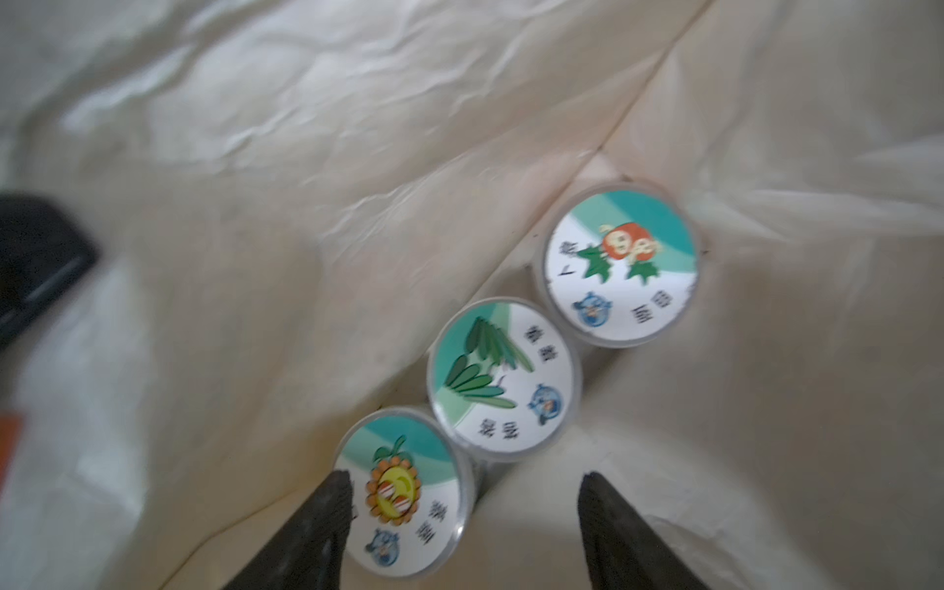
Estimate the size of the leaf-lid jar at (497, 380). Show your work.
Physical size: about 8.2 cm
Edges: (436, 418), (565, 340)
Size in the image = sqrt((565 - 436)^2 + (418 - 340)^2) = 151 px
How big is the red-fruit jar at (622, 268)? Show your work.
Physical size: about 7.4 cm
Edges: (565, 211), (674, 320)
Size in the image = sqrt((674 - 565)^2 + (320 - 211)^2) = 154 px
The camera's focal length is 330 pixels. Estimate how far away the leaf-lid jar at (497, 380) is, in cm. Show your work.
Distance from the camera = focal length * physical size / size in the image = 330 * 8.2 / 151 = 17.9 cm
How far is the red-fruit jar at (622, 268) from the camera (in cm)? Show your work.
Distance from the camera = focal length * physical size / size in the image = 330 * 7.4 / 154 = 15.9 cm
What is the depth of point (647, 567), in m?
0.061
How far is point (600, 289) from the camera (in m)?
0.171
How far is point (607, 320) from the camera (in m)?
0.169
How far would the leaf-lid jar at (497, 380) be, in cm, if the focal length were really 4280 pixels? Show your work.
Distance from the camera = focal length * physical size / size in the image = 4280 * 8.2 / 151 = 232.4 cm
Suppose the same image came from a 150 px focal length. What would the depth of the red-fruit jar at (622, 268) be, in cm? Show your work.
Distance from the camera = focal length * physical size / size in the image = 150 * 7.4 / 154 = 7.2 cm
